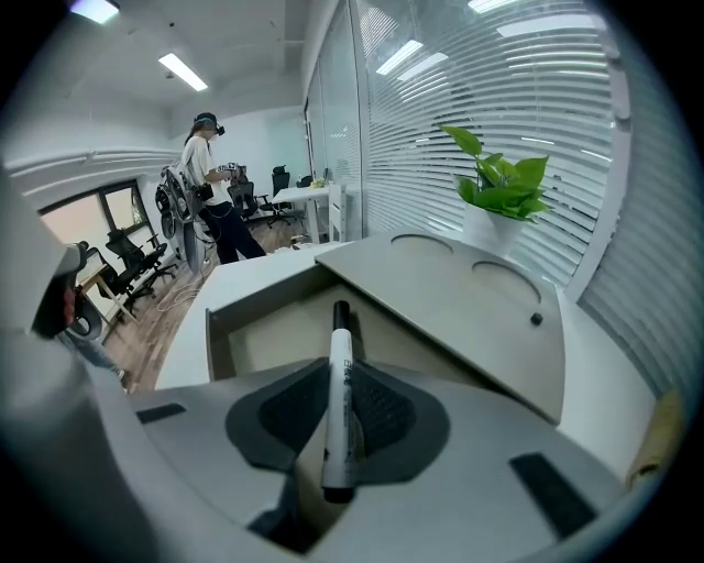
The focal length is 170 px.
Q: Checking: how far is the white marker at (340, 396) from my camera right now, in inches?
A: 4 inches
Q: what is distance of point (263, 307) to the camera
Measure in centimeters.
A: 17 centimeters
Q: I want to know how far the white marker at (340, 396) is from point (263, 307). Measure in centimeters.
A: 12 centimeters
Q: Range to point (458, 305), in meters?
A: 0.11 meters
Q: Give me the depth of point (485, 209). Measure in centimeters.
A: 19 centimeters
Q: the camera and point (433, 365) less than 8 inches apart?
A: yes
